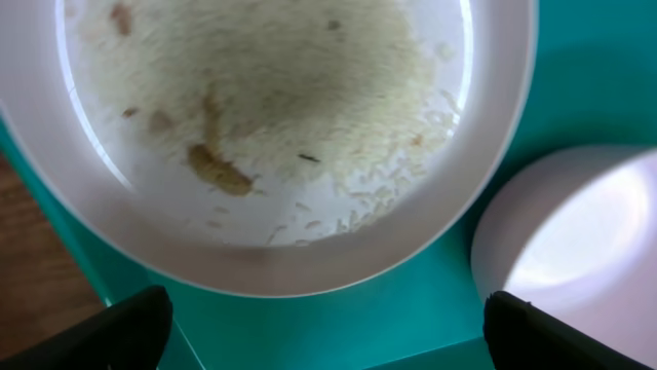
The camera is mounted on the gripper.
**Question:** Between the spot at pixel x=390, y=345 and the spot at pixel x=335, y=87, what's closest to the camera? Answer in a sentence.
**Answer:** Comparing the spot at pixel x=390, y=345 with the spot at pixel x=335, y=87, the nearer to the camera is the spot at pixel x=335, y=87.

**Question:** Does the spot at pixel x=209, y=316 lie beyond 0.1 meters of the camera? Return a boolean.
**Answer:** true

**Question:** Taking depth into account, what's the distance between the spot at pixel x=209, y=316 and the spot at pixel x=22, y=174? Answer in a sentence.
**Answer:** The spot at pixel x=22, y=174 lies at a distance from the spot at pixel x=209, y=316 of about 0.105 meters.

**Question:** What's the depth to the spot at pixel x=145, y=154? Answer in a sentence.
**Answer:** The camera is separated from the spot at pixel x=145, y=154 by 0.141 meters.

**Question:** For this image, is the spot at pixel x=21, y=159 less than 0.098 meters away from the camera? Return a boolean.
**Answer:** false

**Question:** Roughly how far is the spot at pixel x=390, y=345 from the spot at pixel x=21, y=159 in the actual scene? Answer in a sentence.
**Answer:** In the real scene, the spot at pixel x=390, y=345 and the spot at pixel x=21, y=159 are separated by 0.198 meters, point to point.

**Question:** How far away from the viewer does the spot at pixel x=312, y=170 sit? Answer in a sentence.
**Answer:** The spot at pixel x=312, y=170 lies at roughly 0.150 meters from the camera.

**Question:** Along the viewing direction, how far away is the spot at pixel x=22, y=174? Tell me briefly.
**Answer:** The spot at pixel x=22, y=174 sits 0.130 meters from the camera.

